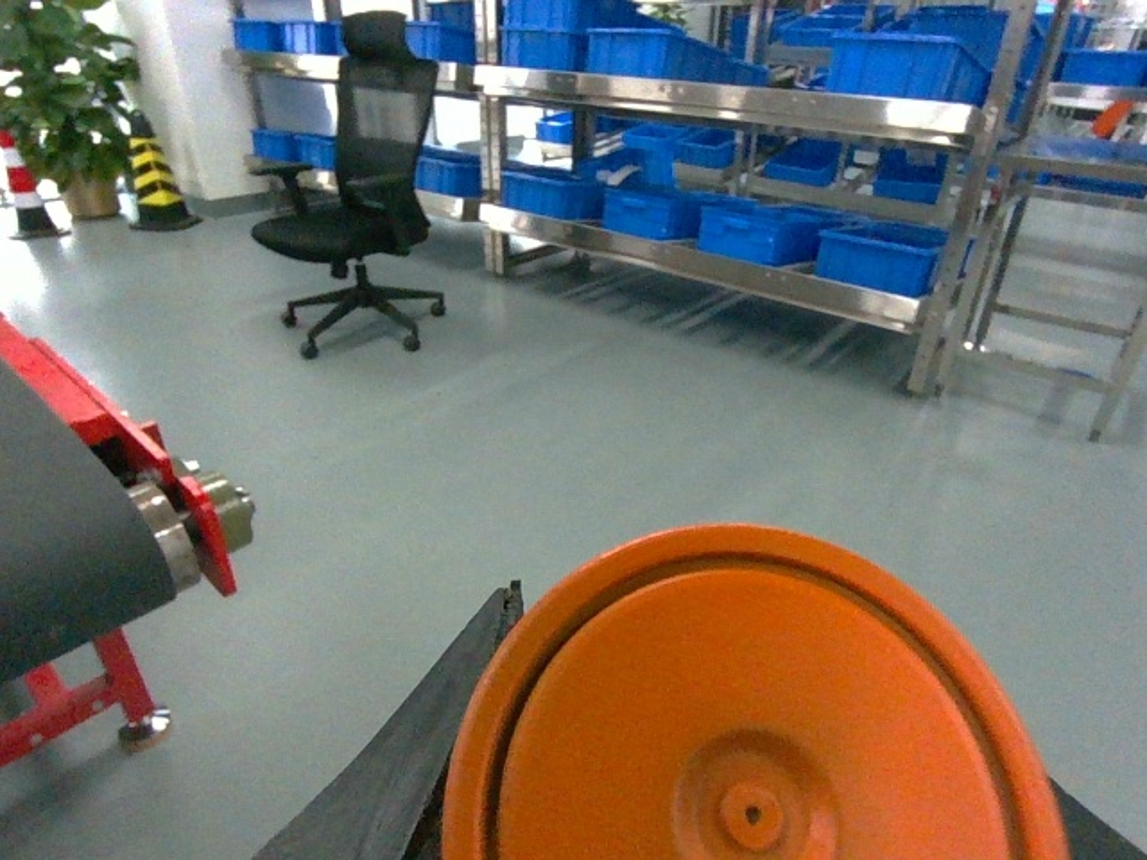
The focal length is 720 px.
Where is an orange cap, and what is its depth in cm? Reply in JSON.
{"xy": [751, 717], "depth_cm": 6.6}
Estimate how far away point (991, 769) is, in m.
0.064
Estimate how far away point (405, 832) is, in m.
0.061
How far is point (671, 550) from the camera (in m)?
0.068
